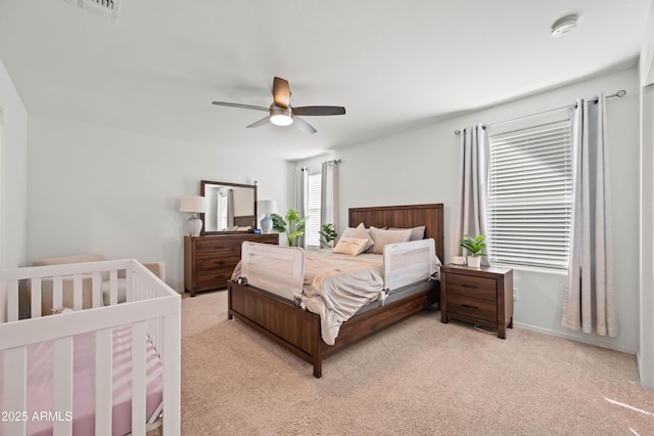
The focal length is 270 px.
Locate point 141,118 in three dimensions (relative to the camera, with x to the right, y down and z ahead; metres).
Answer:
(-2.42, -1.30, 3.47)

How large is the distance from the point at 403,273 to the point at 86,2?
126 inches

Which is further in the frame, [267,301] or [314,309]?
[267,301]

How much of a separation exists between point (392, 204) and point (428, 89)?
6.00 feet

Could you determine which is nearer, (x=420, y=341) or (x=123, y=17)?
(x=123, y=17)

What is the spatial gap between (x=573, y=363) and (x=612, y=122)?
2.18m

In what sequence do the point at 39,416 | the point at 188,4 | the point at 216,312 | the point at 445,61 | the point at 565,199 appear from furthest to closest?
the point at 216,312 > the point at 565,199 > the point at 445,61 > the point at 188,4 > the point at 39,416

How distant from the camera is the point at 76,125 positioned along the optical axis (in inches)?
141

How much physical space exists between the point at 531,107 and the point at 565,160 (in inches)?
26.3

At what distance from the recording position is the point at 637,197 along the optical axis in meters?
2.32

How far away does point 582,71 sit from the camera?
2.42m

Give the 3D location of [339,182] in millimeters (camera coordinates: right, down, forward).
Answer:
(242, -667, 5035)

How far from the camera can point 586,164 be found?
251 cm

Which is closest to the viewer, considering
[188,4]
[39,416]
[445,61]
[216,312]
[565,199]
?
[39,416]

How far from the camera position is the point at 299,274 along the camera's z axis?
2.24 meters

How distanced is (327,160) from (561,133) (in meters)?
3.52

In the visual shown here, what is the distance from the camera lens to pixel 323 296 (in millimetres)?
2104

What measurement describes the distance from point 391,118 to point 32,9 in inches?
128

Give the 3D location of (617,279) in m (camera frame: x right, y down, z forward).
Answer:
(2.64, 0.56, 2.41)

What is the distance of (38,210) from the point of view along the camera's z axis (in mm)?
3346

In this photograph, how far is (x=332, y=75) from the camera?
245 cm

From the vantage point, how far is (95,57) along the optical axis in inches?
84.8

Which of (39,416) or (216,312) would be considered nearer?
(39,416)
